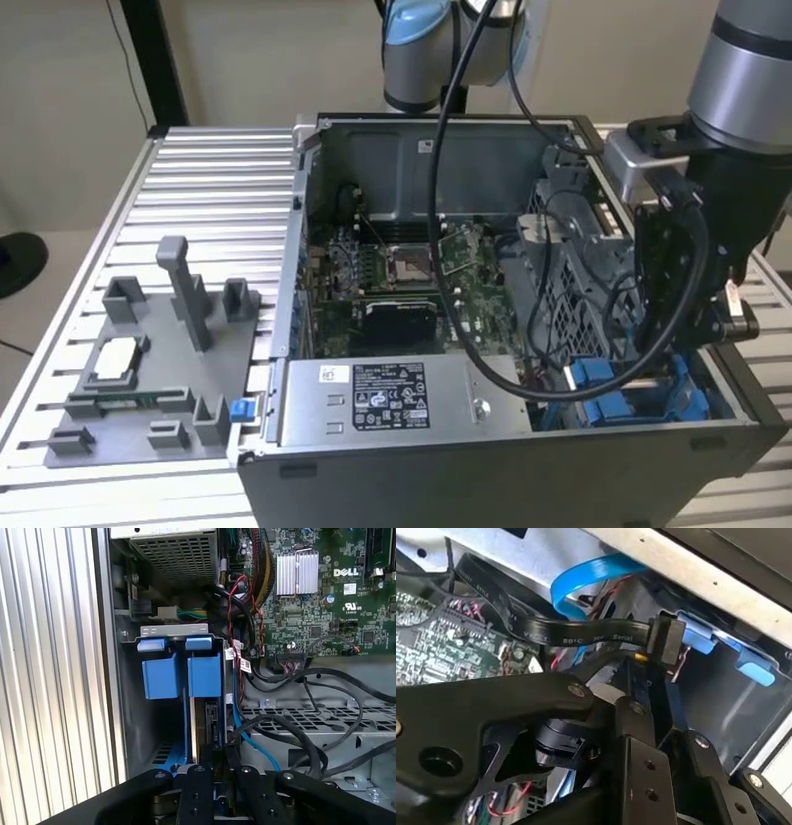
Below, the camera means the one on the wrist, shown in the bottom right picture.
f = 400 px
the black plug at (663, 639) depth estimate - 0.12 meters
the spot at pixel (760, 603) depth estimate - 0.13 meters
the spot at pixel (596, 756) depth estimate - 0.11 meters
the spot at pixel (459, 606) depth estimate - 0.28 meters
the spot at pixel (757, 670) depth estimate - 0.15 meters
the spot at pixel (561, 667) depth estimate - 0.23 meters
